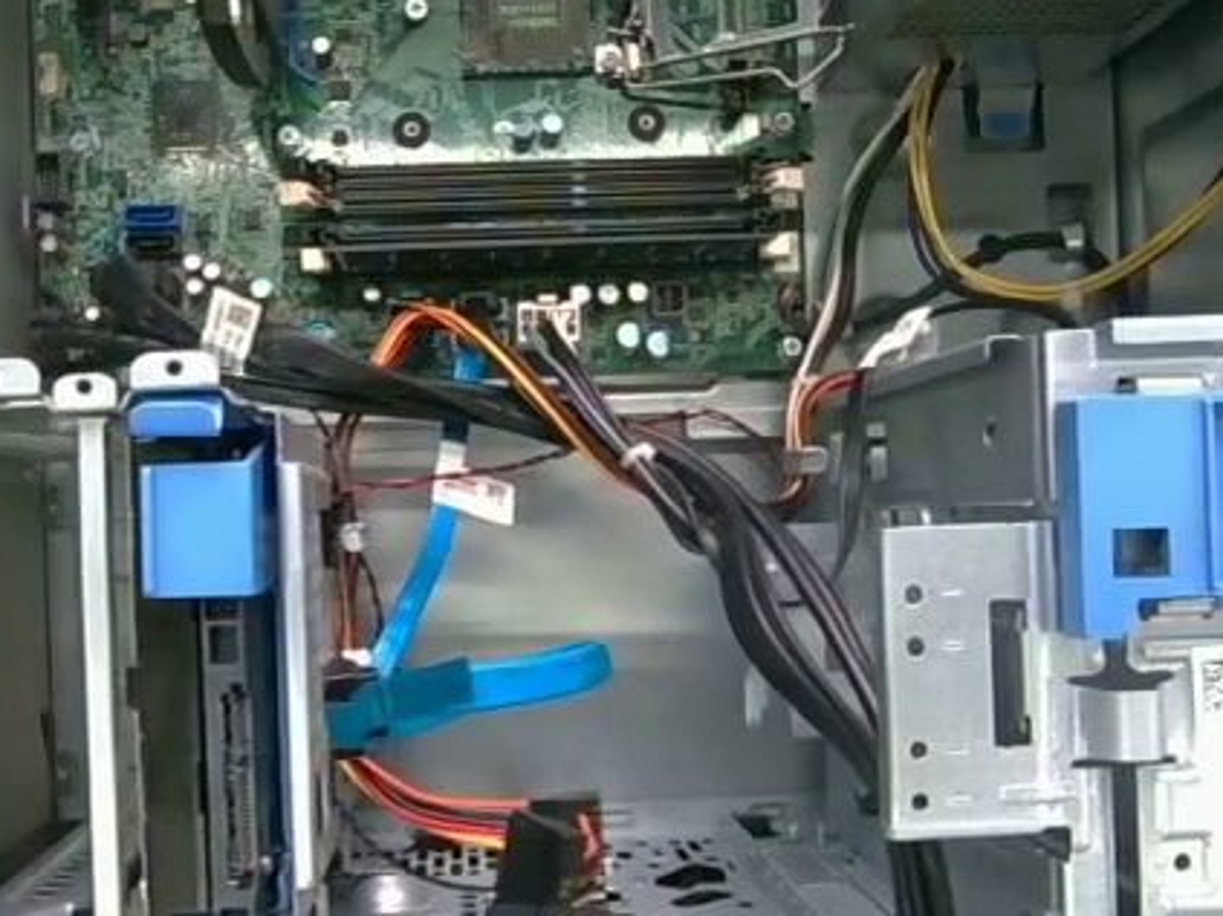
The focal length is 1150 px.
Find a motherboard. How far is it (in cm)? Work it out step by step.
Location: (507, 76)
Edges: (39, 93), (802, 93)
Apparent span = 802 − 39 = 763 px
Physical span ≈ 24.1 cm
Distance = focal length × physical span ÷ apparent span = 1150 × 24.1 ÷ 763 = 36.3 cm
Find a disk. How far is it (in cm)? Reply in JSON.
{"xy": [209, 680], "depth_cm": 22.8}
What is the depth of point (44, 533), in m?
0.374
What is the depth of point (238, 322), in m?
0.292
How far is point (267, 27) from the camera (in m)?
0.327
